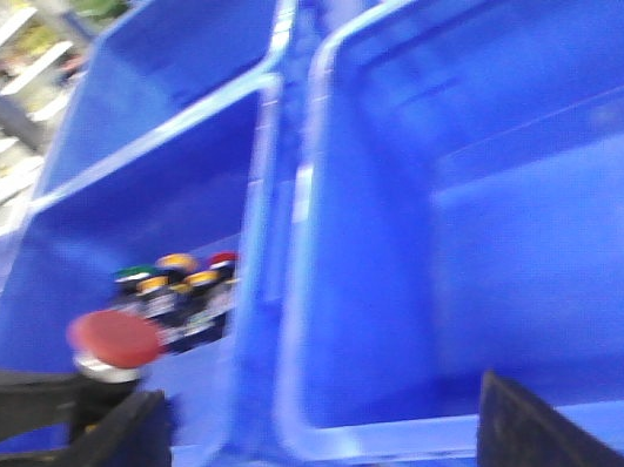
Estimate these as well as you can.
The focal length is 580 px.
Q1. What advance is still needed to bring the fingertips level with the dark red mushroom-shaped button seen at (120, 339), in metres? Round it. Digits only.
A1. 0.12

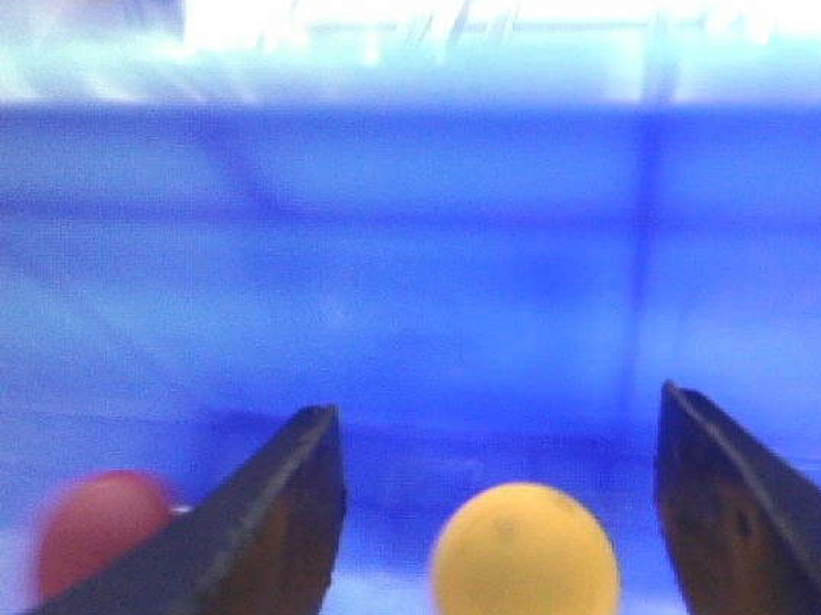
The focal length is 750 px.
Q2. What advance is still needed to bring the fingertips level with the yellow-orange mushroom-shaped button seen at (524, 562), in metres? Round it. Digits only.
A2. 0.03

